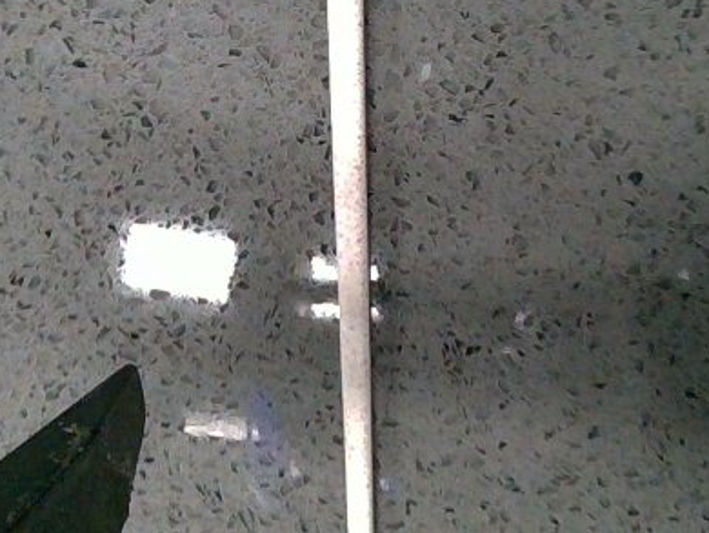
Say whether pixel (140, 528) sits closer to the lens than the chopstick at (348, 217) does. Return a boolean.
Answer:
False
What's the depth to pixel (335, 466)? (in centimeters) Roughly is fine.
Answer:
16
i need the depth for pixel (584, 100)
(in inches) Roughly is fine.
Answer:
5
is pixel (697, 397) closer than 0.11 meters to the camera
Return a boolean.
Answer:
False
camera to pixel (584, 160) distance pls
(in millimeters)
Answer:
139
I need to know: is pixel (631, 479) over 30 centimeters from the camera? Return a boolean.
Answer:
False
